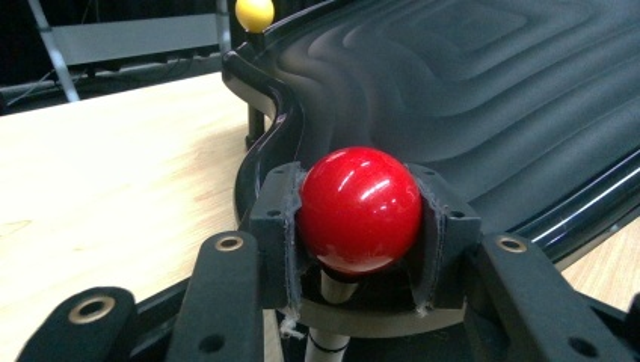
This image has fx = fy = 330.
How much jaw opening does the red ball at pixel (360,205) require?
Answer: 3.1 cm.
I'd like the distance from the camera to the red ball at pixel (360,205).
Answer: 7.7 cm.
